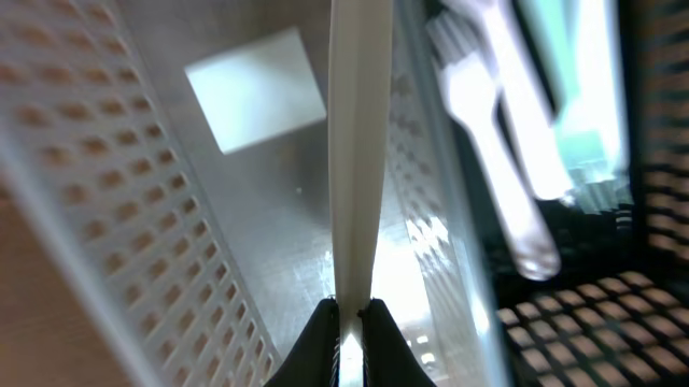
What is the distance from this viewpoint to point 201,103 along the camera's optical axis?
18.0cm

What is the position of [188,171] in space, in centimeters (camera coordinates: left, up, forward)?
(8.5, 1.2, 18.7)

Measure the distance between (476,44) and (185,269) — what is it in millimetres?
174

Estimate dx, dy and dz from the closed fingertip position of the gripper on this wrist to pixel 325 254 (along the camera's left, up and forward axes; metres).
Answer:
(0.012, -0.002, 0.112)

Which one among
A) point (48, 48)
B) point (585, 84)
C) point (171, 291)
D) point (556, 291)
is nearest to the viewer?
point (48, 48)

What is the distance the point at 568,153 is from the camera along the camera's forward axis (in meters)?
0.182

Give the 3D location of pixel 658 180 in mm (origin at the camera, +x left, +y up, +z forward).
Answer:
(-160, 7, 178)

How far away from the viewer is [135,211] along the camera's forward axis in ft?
0.463

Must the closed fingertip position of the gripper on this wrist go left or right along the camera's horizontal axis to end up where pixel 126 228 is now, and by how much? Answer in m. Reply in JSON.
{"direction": "left", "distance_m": 0.085}

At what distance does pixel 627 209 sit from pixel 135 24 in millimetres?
278

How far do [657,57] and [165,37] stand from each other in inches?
9.09

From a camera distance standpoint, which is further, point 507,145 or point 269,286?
point 269,286

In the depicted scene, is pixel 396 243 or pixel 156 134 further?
pixel 396 243

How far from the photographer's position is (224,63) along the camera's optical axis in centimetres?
17.5

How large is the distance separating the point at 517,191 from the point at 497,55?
7.4 cm

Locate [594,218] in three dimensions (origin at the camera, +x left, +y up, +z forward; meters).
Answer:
(-0.142, -0.014, 0.199)

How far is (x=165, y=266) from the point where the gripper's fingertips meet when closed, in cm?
9.3

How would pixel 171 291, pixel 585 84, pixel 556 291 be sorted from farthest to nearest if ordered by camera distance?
pixel 556 291 → pixel 585 84 → pixel 171 291

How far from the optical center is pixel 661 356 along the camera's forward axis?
0.153 metres

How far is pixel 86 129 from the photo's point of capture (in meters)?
0.129

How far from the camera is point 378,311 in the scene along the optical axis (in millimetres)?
84

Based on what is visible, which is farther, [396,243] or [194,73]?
[396,243]

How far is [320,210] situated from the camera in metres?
0.199

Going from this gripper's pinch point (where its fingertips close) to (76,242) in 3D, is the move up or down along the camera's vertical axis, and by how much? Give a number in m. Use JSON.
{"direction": "up", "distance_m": 0.018}

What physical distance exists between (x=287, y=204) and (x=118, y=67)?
0.103 m

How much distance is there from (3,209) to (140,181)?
0.117 metres

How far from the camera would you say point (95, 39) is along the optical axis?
0.481ft
